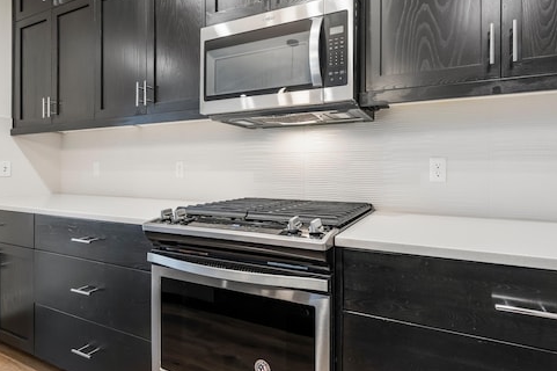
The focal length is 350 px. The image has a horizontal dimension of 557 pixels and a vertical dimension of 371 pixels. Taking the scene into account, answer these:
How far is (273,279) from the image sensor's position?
1.24m

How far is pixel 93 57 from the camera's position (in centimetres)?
231

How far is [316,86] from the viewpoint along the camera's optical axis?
1.44 metres

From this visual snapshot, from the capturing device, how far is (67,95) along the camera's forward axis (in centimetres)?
249

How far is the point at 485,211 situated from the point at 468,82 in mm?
588

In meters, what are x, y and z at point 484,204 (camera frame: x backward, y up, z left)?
(-1.48, -0.08, -0.91)

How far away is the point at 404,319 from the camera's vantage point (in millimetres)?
1064

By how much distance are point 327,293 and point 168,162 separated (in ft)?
5.38

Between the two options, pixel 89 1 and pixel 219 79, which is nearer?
pixel 219 79

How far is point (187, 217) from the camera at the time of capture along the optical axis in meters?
1.56

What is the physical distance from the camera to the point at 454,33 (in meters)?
1.25

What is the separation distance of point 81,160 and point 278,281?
2374 millimetres

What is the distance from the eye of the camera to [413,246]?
1036 millimetres

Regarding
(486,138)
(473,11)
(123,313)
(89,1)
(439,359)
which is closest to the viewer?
(439,359)

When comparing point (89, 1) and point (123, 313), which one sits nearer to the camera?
point (123, 313)

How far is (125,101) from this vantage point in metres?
2.18

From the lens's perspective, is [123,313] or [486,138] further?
[123,313]

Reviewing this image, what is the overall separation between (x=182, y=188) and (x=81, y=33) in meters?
1.18

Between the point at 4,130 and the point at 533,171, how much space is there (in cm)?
341

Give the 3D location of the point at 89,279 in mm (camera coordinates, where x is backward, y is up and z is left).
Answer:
(-1840, -460, 918)

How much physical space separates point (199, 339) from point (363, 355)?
0.67 meters

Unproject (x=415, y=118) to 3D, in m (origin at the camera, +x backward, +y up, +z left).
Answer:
(-1.61, 0.32, -0.65)

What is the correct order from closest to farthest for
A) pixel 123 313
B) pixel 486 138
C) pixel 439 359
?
1. pixel 439 359
2. pixel 486 138
3. pixel 123 313
